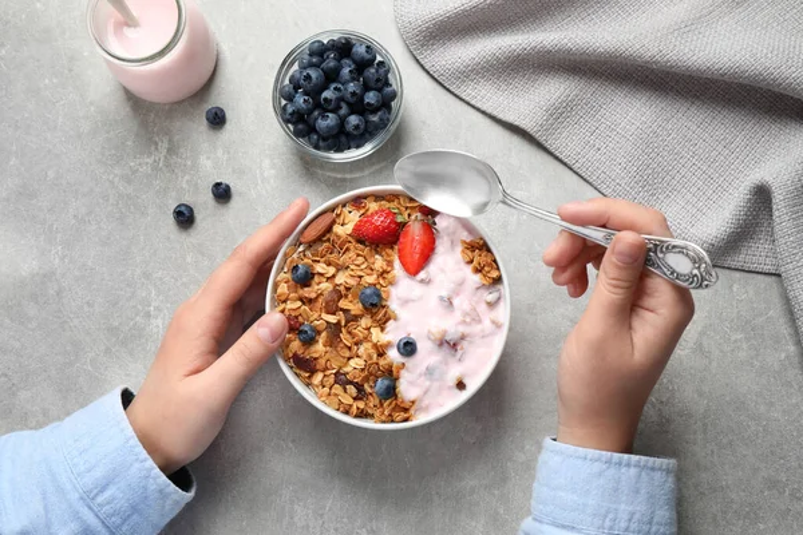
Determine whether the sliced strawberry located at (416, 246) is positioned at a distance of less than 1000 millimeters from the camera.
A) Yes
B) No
A
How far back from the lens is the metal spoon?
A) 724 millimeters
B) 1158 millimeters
A
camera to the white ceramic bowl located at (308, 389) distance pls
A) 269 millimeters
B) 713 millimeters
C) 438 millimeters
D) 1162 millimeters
B
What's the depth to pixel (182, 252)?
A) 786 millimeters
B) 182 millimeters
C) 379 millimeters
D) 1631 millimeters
A
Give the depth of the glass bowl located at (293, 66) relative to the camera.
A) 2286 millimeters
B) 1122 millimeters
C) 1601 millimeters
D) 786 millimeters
D
